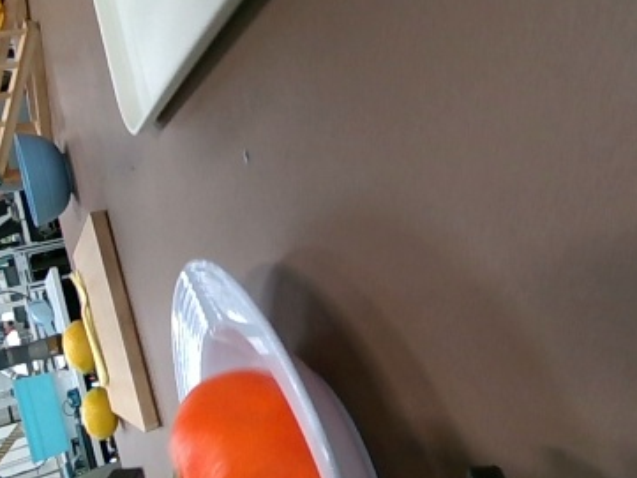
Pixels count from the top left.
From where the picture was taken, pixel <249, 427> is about 26.2 cm away.
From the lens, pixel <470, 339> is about 18.5 cm away.
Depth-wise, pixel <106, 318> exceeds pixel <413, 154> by 61.2 cm.
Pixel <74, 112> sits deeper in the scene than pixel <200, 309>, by 47.8 cm.
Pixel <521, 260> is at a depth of 16.0 cm.
